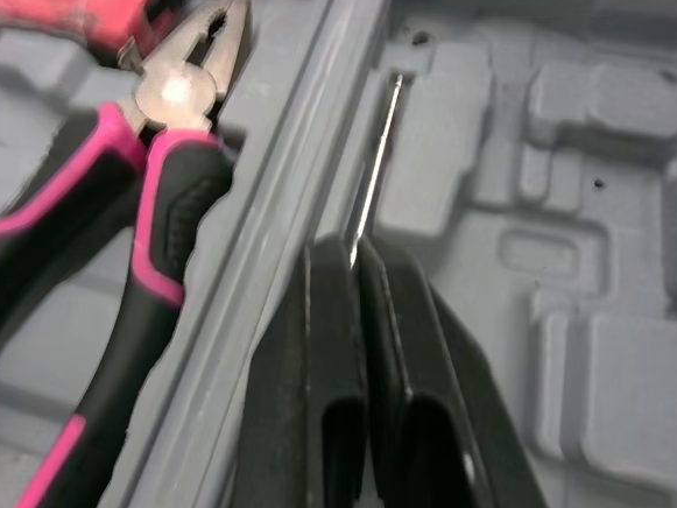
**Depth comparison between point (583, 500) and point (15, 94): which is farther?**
point (15, 94)

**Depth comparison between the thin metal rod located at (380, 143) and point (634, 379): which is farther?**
the thin metal rod located at (380, 143)

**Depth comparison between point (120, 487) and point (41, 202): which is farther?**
point (41, 202)

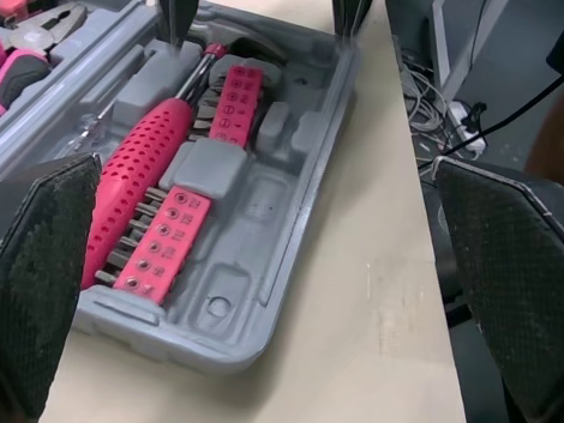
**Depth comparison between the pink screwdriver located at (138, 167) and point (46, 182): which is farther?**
the pink screwdriver located at (138, 167)

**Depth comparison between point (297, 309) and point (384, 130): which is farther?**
point (384, 130)

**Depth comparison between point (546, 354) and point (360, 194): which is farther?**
point (360, 194)

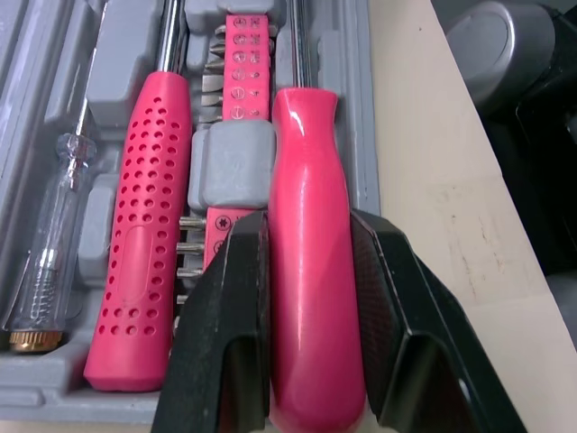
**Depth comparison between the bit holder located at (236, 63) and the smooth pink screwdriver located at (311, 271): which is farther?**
the bit holder

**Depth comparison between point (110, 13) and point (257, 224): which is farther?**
point (110, 13)

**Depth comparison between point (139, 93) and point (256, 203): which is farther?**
point (139, 93)

